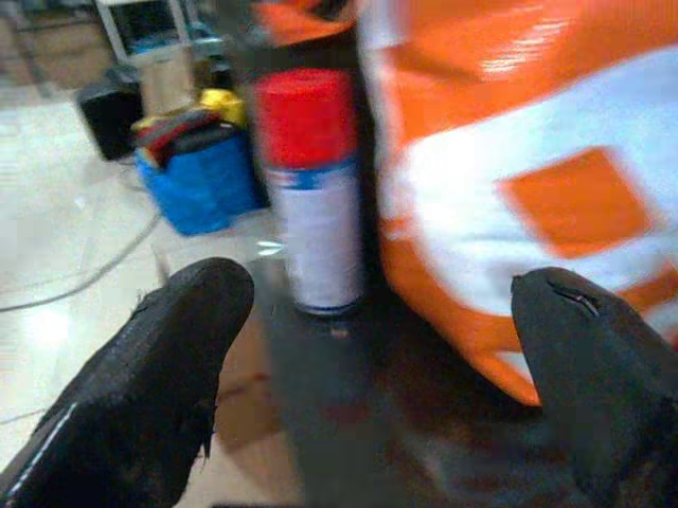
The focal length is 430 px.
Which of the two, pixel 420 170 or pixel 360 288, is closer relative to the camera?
pixel 420 170

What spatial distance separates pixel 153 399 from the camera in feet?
0.20

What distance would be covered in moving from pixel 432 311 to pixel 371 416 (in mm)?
90

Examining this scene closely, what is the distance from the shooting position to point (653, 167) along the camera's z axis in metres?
0.20

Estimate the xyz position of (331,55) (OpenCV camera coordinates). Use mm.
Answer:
(-10, -154, 326)

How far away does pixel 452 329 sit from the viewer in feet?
0.95

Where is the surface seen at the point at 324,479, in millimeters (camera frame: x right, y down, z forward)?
(-13, 148, 281)

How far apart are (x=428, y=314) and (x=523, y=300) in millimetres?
223

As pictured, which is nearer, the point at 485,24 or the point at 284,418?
the point at 485,24

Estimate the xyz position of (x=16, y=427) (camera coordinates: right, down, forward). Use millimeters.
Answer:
(-758, 394, 985)

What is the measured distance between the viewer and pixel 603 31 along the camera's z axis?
17.1 cm

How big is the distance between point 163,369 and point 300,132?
0.24m

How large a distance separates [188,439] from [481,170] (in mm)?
187

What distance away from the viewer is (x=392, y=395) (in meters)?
0.32

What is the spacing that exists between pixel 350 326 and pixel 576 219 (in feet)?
0.71

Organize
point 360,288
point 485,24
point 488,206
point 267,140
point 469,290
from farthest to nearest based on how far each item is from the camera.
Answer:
point 360,288 > point 267,140 > point 469,290 > point 488,206 > point 485,24

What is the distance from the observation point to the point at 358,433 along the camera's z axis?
0.30m

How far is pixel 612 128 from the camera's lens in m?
0.19

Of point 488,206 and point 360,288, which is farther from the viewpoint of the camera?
point 360,288

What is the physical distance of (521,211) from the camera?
216 millimetres

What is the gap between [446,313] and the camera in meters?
0.28

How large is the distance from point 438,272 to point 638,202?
110 millimetres

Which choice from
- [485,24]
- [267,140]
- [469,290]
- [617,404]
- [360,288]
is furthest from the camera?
[360,288]
